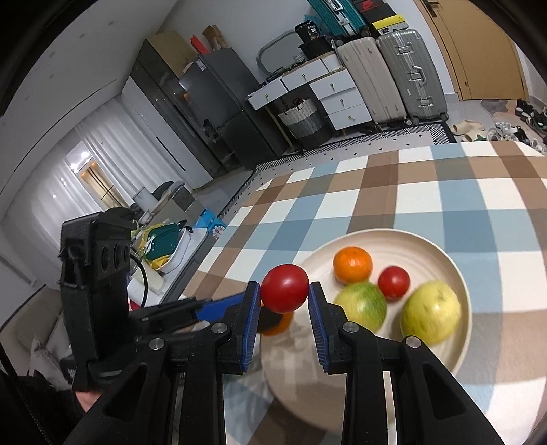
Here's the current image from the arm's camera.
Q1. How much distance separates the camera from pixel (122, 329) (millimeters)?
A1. 106 millimeters.

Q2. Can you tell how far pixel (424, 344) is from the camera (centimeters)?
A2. 6.0 centimeters.

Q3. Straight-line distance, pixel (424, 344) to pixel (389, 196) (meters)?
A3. 0.257 meters.

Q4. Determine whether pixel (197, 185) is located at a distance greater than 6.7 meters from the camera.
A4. No.

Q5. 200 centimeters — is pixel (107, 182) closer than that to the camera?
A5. No.

